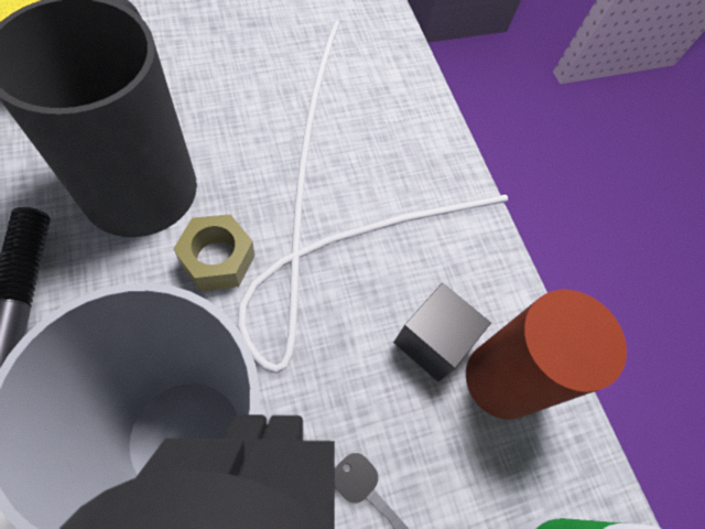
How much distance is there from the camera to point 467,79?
60.84 inches

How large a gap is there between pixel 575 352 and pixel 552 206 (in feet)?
4.150

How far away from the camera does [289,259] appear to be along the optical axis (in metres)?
0.304

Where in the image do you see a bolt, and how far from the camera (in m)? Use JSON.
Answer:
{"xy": [20, 273], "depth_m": 0.265}

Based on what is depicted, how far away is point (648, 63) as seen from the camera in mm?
1613

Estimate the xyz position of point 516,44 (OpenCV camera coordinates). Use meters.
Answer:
(0.535, -0.719, 1.635)

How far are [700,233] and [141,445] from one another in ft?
5.172

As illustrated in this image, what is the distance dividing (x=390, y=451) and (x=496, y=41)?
1.658 metres

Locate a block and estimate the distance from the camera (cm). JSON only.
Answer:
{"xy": [441, 332], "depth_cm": 26.3}

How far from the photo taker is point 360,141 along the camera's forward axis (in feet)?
1.158

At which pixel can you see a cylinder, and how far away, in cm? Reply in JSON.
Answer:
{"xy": [548, 356], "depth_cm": 21.1}

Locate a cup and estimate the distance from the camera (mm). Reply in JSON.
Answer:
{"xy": [114, 395], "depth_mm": 230}

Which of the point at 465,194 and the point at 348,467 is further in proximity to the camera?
the point at 465,194

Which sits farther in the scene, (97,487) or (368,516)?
(368,516)

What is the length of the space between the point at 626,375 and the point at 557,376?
1.156 m

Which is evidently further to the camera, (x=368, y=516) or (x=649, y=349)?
(x=649, y=349)

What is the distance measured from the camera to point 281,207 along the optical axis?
324 millimetres

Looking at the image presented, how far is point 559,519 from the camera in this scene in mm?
243

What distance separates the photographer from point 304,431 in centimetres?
26.7

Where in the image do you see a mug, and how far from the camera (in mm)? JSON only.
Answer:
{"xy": [108, 138], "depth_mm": 226}

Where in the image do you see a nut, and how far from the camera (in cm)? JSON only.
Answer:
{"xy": [206, 236], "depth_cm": 29.8}

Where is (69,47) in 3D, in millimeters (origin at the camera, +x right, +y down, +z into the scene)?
(-144, -110, 254)

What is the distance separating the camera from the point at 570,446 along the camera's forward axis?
0.279m
